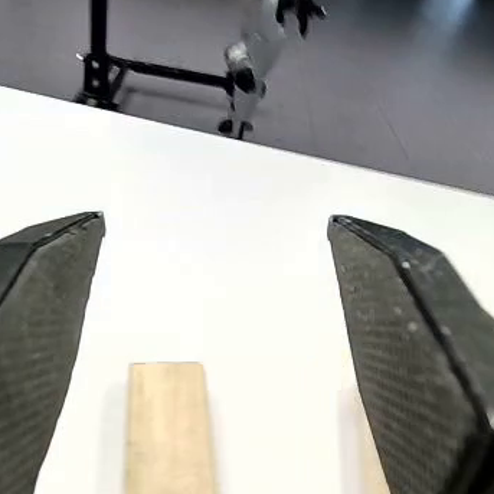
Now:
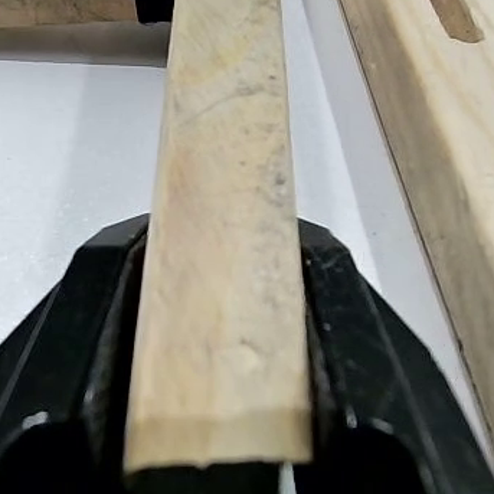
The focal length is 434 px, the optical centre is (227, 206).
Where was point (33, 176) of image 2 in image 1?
out of view
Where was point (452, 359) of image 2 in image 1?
out of view
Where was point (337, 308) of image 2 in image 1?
out of view
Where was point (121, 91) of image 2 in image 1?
out of view
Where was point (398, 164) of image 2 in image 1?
out of view
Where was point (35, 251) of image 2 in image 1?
out of view
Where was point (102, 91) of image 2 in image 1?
out of view
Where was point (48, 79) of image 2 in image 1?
out of view
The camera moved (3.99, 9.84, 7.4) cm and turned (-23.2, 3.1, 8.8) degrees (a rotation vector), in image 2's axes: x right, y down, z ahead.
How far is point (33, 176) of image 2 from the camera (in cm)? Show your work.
Match in image 1: out of view, so can't triangulate
Estimated depth ≈ 10.7 cm
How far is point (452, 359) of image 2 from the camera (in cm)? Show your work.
Match in image 1: out of view, so can't triangulate
Estimated depth ≈ 9.2 cm
